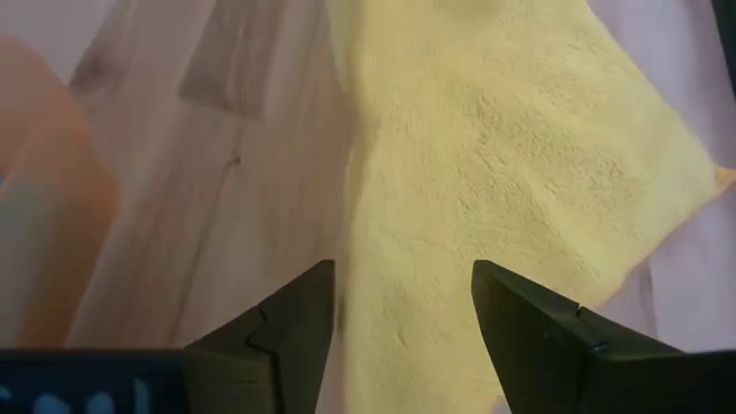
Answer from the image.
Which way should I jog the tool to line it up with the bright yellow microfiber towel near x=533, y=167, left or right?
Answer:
right
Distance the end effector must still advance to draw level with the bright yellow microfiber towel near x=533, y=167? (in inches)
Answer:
4.0
